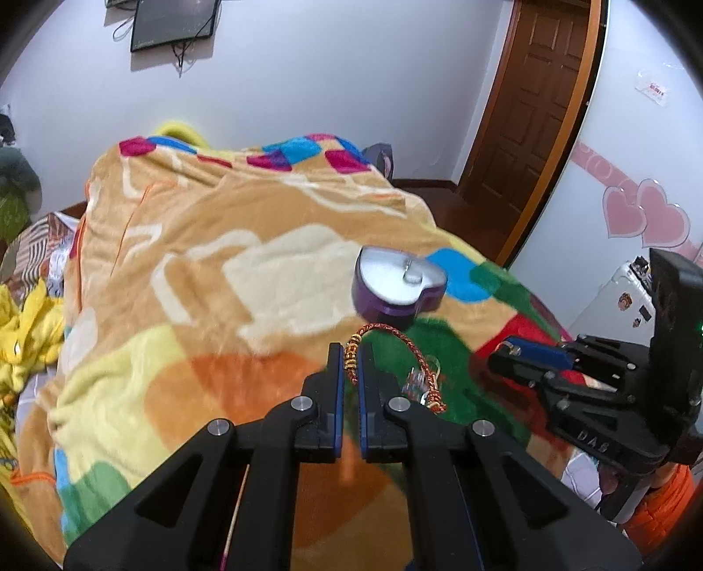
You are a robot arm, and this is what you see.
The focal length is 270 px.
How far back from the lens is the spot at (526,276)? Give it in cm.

113.0

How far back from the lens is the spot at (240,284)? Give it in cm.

26.0

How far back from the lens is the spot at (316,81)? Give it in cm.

111.1

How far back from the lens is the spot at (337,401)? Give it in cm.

8.2

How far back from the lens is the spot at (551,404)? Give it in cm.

10.4

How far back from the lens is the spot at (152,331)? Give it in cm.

16.3

